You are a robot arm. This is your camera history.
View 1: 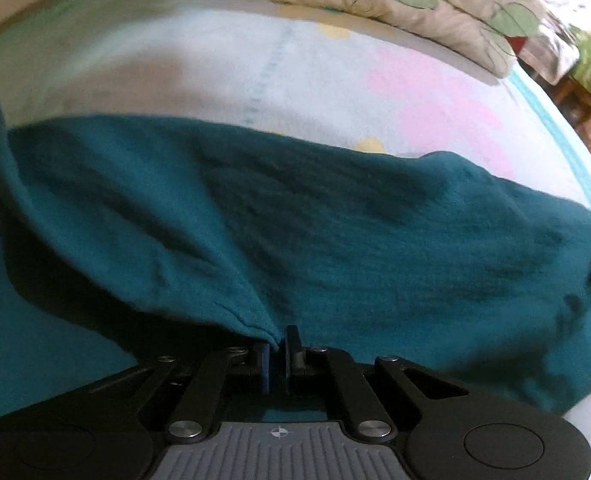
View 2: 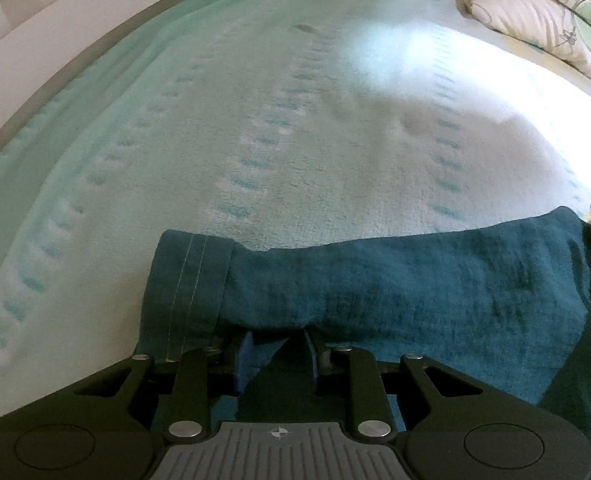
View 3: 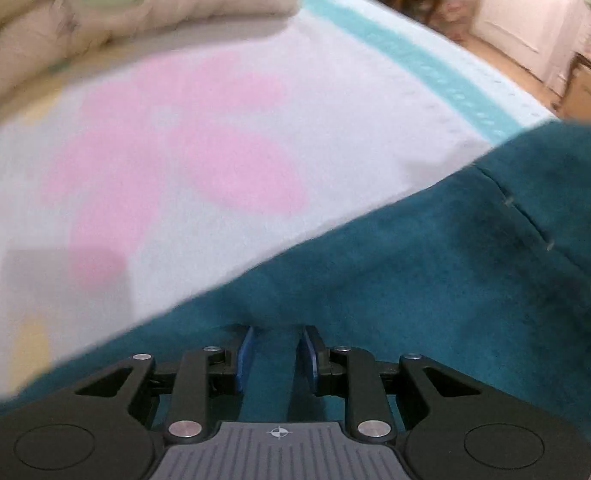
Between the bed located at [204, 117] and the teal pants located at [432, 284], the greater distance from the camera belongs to the bed.
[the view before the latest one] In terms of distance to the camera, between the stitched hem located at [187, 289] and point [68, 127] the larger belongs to point [68, 127].
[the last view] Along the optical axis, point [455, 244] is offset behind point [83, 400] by 10.5 cm.
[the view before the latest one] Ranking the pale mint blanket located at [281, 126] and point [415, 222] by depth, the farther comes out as the pale mint blanket located at [281, 126].
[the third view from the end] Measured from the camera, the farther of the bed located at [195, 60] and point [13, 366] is the bed located at [195, 60].
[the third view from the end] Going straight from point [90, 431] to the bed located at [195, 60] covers 34.6 cm.
